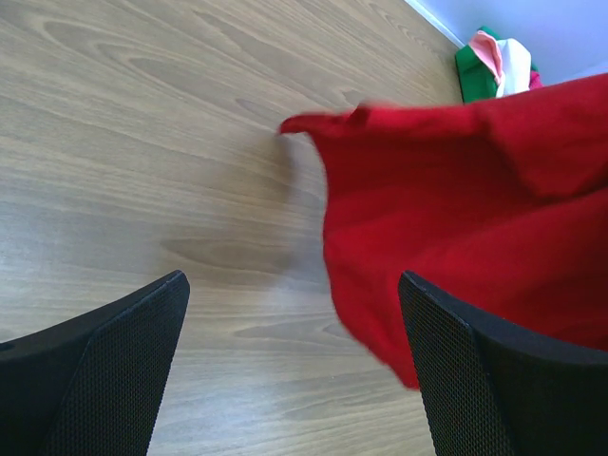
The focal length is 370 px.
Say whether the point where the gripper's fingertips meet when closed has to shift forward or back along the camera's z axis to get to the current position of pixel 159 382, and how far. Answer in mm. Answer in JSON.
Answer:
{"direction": "back", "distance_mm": 29}

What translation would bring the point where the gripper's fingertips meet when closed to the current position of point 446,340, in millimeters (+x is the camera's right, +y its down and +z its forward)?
(44, 10, -49)

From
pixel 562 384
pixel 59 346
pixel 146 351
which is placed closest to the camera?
pixel 562 384

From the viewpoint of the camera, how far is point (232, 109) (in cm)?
34.9

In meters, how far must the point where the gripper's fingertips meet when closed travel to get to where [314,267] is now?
0.23

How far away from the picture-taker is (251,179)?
0.35 metres

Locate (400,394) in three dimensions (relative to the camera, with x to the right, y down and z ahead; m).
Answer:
(0.108, 0.186, 0.424)

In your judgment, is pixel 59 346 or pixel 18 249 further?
pixel 18 249

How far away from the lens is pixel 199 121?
0.33 m

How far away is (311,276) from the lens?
0.37 meters

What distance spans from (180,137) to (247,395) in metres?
0.22

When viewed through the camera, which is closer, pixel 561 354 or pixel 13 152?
pixel 561 354

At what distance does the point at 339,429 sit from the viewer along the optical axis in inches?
14.22

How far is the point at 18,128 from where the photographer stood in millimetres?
241

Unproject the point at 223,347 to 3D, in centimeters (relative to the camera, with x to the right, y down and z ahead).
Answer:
(-6.7, 9.3, 30.2)

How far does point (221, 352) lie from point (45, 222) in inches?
6.21

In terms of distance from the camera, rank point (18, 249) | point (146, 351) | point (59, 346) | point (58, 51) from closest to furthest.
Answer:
point (59, 346), point (146, 351), point (18, 249), point (58, 51)

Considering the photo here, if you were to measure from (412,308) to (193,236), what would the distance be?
0.22m

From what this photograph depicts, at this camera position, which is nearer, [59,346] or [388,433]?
[59,346]

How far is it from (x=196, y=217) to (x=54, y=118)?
11.9 centimetres

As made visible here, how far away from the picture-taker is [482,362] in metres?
0.08

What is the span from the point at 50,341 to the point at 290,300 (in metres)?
0.28

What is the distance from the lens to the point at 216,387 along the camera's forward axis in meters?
0.29

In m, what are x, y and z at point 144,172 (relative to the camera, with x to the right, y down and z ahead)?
(-0.126, -0.047, 0.288)

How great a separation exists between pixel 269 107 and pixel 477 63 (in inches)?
17.61

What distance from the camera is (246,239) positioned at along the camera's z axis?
1.095 ft

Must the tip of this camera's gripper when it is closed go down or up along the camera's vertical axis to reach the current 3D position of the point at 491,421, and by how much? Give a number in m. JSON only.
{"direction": "down", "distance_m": 0.020}
